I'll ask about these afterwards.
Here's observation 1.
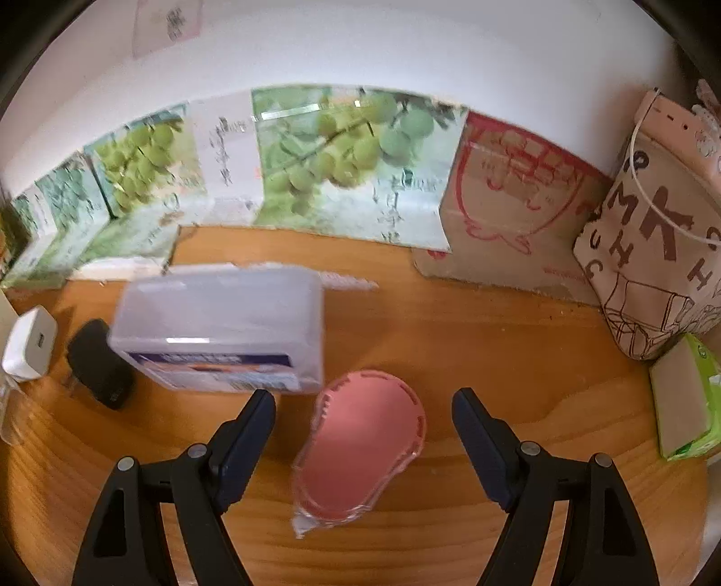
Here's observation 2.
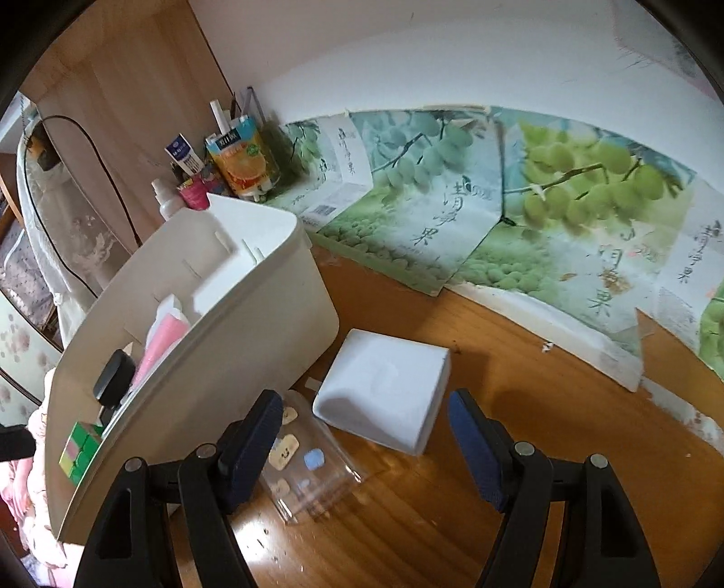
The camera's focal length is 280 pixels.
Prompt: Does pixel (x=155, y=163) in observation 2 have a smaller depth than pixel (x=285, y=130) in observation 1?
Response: no

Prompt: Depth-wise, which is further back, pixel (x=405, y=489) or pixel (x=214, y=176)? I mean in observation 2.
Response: pixel (x=214, y=176)

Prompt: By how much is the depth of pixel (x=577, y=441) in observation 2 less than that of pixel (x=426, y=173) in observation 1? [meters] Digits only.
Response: 0.094

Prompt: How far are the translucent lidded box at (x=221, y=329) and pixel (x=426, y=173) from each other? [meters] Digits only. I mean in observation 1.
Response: 0.194

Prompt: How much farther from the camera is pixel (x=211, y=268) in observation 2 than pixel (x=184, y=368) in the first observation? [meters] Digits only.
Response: 0.209

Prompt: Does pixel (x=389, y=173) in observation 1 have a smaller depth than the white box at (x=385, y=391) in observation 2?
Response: no

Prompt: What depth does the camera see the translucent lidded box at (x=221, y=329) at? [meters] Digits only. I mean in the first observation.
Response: 0.080

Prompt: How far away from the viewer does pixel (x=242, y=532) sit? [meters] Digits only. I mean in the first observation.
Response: 0.084

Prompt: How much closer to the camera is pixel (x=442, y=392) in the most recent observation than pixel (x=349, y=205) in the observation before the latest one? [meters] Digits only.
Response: 0.093

